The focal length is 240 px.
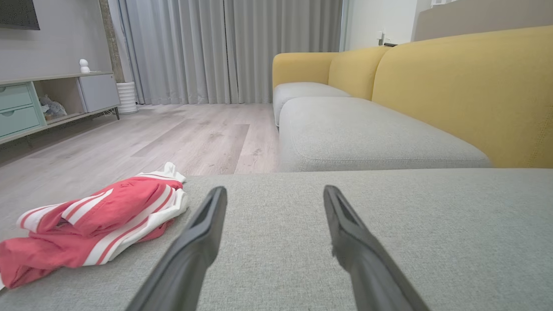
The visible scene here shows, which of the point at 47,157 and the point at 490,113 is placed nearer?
the point at 490,113

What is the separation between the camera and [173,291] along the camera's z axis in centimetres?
5.9

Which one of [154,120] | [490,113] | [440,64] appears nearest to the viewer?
[490,113]

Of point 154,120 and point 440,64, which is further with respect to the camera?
point 154,120

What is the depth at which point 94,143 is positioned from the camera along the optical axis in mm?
1875

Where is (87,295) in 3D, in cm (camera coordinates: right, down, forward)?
(-16.8, 12.4, 19.9)

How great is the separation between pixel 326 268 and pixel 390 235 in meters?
0.09

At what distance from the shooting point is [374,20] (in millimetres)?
2382

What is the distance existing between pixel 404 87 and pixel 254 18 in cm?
280.2

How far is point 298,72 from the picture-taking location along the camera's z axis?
2.84 meters

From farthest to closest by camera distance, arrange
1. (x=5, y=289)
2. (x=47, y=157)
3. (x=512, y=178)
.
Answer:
(x=47, y=157) → (x=512, y=178) → (x=5, y=289)

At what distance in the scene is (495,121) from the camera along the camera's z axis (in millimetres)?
715

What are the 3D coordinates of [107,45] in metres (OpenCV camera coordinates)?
(-2.085, -1.359, 3.014)

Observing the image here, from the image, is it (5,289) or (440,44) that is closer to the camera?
(5,289)

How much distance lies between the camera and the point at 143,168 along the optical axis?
1421 millimetres

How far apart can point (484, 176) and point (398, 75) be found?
1.05 m

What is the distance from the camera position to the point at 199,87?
12.039 ft

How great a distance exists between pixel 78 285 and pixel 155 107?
3640 mm

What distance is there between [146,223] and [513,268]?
371mm

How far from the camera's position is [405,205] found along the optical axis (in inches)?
12.58

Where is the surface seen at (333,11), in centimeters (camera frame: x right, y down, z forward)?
(77.7, -194.9, 342.1)

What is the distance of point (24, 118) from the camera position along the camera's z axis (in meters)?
1.59

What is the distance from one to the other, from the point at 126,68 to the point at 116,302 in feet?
13.58
